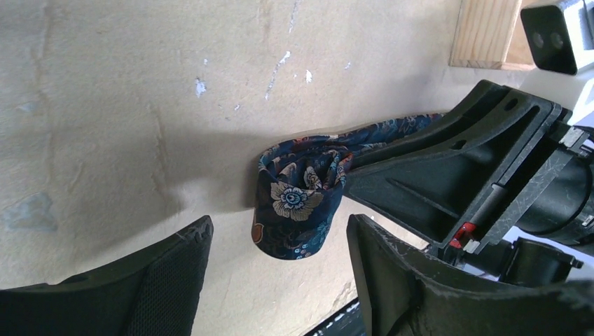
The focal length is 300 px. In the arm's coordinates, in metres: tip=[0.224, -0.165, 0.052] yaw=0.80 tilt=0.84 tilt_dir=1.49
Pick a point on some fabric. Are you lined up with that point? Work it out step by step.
Fabric: at (304, 164)
Where the gripper would land if lowered straight down: (273, 214)
Error right in the image ≈ 0.031 m
Error up in the image ≈ 0.018 m
Image right, in the arm's axes = (cos(yaw), sin(yaw)) = (cos(0.80), sin(0.80)) = (0.697, 0.717)
Image up, in the arm's axes = (-sin(yaw), cos(yaw)) = (-0.717, 0.697)
Move = error right × image right + error up × image up = 0.031 × (0.697, 0.717) + 0.018 × (-0.717, 0.697) = (0.009, 0.035) m
Target = tip + move = (0.224, -0.165) + (0.009, 0.035) = (0.233, -0.130) m
Length of the move = √(0.009² + 0.035²) = 0.036 m
Lined up (within 0.02 m)? 0.036 ≥ 0.02, so no
